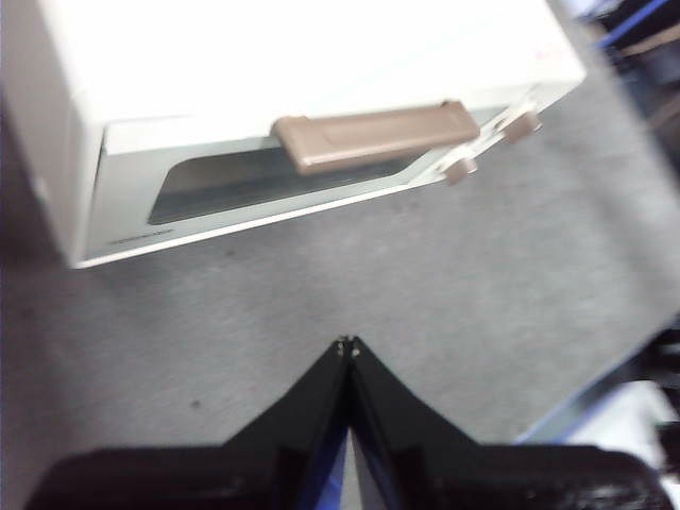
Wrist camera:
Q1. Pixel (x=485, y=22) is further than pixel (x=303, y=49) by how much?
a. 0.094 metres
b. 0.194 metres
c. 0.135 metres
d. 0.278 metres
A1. a

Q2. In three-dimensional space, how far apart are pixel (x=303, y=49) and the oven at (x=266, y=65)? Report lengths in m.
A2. 0.025 metres

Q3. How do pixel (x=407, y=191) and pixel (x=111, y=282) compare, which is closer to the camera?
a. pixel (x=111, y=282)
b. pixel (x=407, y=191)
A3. a

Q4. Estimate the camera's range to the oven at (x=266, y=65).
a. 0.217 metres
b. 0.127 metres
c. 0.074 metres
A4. a

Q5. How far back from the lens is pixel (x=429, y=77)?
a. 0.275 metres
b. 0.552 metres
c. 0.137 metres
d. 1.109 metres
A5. a

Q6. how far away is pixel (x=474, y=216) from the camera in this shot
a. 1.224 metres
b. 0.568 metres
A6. b

